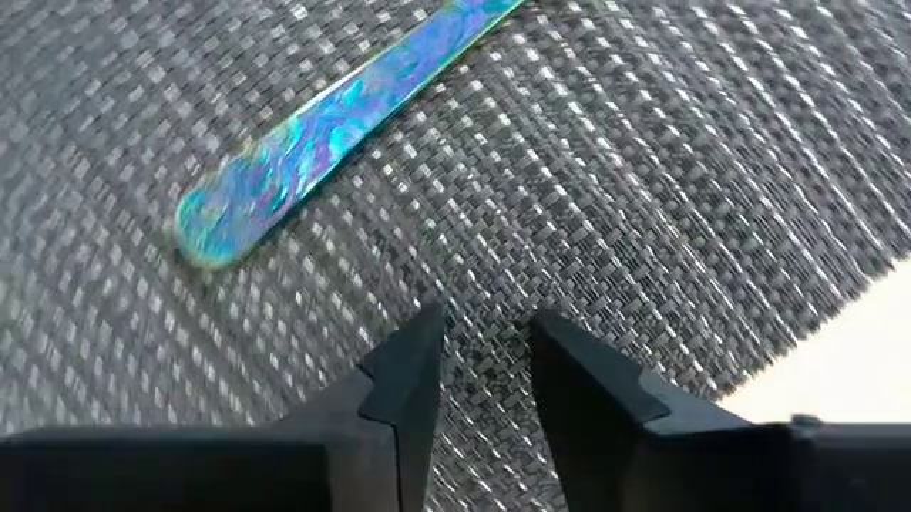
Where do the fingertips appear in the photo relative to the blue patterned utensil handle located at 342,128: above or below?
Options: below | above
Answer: below
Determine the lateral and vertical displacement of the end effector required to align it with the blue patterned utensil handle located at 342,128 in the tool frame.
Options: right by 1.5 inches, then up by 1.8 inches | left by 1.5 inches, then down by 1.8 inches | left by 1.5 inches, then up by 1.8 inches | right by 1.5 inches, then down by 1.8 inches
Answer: left by 1.5 inches, then up by 1.8 inches
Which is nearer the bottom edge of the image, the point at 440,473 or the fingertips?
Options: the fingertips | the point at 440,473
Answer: the point at 440,473
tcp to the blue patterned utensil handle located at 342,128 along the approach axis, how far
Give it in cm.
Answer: 1.6 centimetres.
